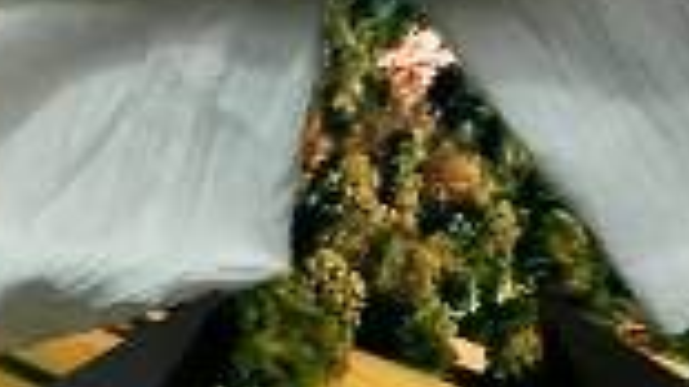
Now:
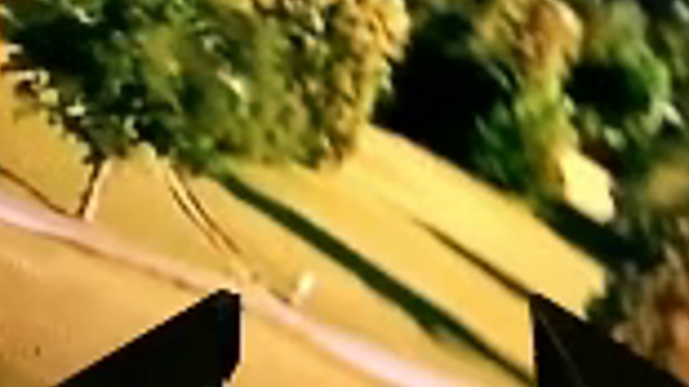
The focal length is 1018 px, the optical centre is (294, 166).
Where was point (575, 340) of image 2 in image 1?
on the gripper
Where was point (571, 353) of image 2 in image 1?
on the gripper
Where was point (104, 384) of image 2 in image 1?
on the gripper
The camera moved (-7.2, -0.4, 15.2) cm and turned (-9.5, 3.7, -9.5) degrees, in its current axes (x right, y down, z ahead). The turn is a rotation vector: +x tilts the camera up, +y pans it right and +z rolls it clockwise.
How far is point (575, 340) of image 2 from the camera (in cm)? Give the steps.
Same point in image 1: it moves with the camera, so can't triangulate
Depth ≈ 14.4 cm
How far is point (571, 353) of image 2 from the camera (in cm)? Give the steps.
Same point in image 1: it moves with the camera, so can't triangulate
Depth ≈ 13.9 cm
